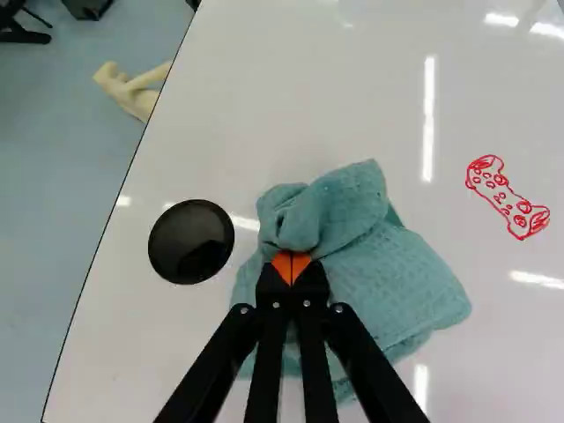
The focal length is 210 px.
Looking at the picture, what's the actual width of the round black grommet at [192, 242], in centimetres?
9.0 centimetres
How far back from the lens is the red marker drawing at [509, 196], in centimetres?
22.6 centimetres
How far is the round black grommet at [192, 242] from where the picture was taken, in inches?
8.6 inches
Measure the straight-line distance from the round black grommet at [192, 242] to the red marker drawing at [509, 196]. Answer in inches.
13.7 inches
